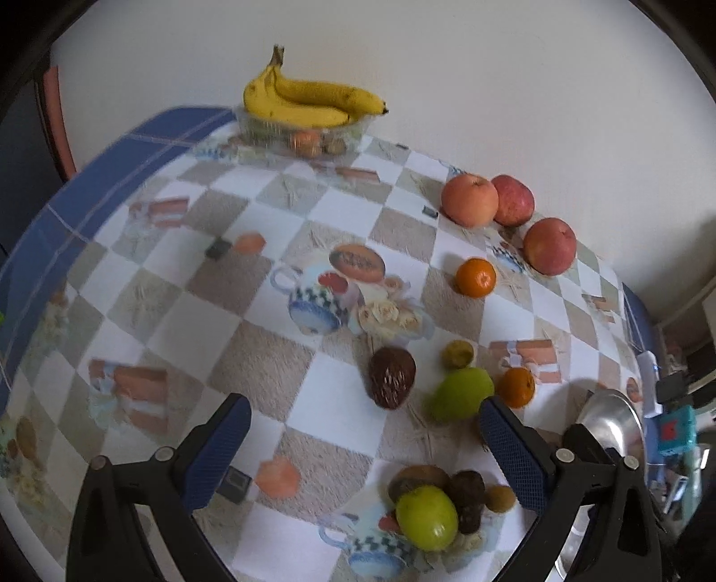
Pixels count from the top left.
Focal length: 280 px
Input: With the camera at the origin and axes x right, y up, z backward, what are the coordinates of the peach-coloured apple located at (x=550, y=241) in mm?
Output: (238, 93, -280)
